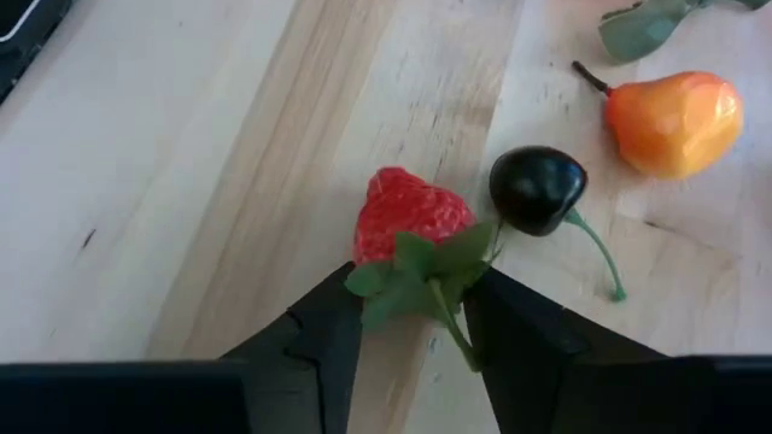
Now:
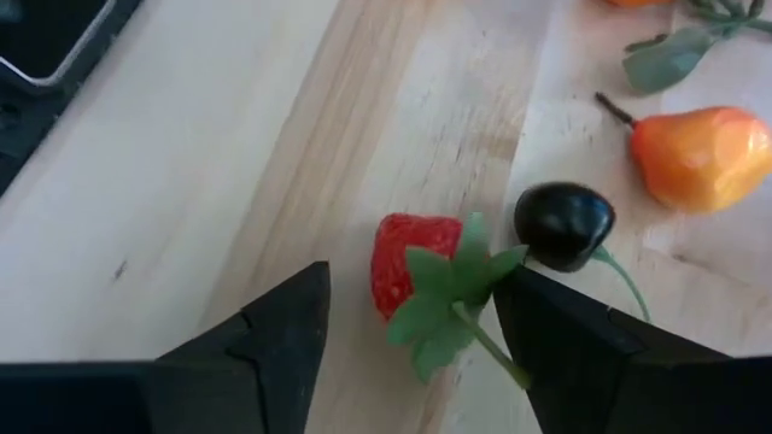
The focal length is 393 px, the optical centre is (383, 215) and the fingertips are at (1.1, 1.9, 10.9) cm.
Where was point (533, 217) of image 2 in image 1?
[508, 182]
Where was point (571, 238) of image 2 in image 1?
[543, 201]
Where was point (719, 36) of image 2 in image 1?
[694, 5]
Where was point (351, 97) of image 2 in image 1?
[327, 59]
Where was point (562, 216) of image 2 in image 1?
[536, 180]
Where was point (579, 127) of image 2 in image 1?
[555, 95]
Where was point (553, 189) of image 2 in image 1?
[528, 155]
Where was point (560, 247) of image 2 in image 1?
[533, 212]
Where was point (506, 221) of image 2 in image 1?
[481, 185]
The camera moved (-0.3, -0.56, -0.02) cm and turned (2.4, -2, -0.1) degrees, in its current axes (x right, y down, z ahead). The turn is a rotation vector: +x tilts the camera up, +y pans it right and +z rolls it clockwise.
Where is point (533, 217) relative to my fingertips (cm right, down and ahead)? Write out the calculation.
In image 1: (508, 182)
Lens distortion: small
Without the rotation = (508, 182) rotated by (-2.4, 2, 0.1) degrees = (523, 198)
Parallax in y = 198 - 217 = -19 px
Pixels from centre = 198 - 215 = -17 px
Depth = (focal length * move down - pixels from centre * move ahead) / parallax = (393 * (-0.56) - (-17) * (-0.02)) / (-19) = (-220.08 - 0.34) / (-19) = -220.42 / (-19) = 11.6 cm
Right of the camera = (x - centre x) * depth / focal length = (533 - 383) * 11.6 / 393 = 4.4 cm
Down from the camera = (y - centre y) * depth / focal length = (217 - 215) * 11.6 / 393 = 0.1 cm
Offset = (right, down, depth) - fingertips = (4.4, 0.1, 11.6) - (1.1, 1.9, 10.9) = (3.3, -1.8, 0.7) cm
Would the fingertips close on that exact spot? maybe
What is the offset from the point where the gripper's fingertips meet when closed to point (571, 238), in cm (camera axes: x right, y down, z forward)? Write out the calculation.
In image 1: (543, 201)
Lens distortion: small
Without the rotation = (543, 201) rotated by (-2.4, 2, 0.1) degrees = (559, 218)
Parallax in y = 218 - 238 = -20 px
Pixels from centre = 218 - 215 = 3 px
Depth = (focal length * move down - pixels from centre * move ahead) / parallax = (393 * (-0.56) - 3 * (-0.02)) / (-20) = (-220.08 - (-0.06)) / (-20) = -220.02 / (-20) = 11.0 cm
Right of the camera = (x - centre x) * depth / focal length = (571 - 383) * 11.0 / 393 = 5.3 cm
Down from the camera = (y - centre y) * depth / focal length = (238 - 215) * 11.0 / 393 = 0.6 cm
Offset = (right, down, depth) - fingertips = (5.3, 0.6, 11.0) - (1.1, 1.9, 10.9) = (4.2, -1.3, 0.1) cm
Would the fingertips close on that exact spot? maybe
